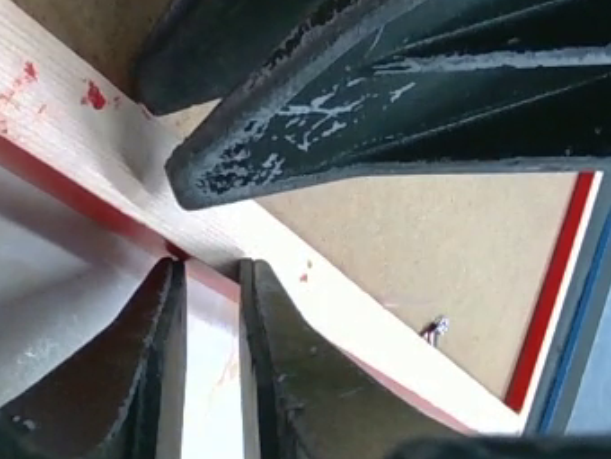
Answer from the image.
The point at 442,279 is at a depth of 11.2 inches.
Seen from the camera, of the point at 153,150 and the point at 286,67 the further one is the point at 153,150.
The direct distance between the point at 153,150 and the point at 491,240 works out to 7.9 inches.
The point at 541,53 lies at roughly 4.0 inches from the camera.
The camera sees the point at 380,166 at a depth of 4.7 inches.
